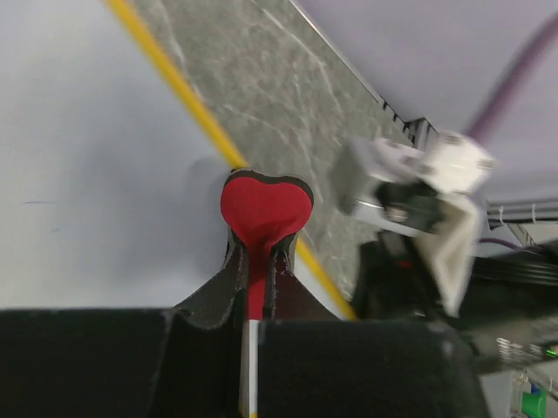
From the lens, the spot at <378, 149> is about 132 mm away.
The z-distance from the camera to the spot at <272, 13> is 385 mm.
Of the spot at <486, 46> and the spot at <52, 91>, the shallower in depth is the spot at <52, 91>.
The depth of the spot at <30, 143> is 239 mm.
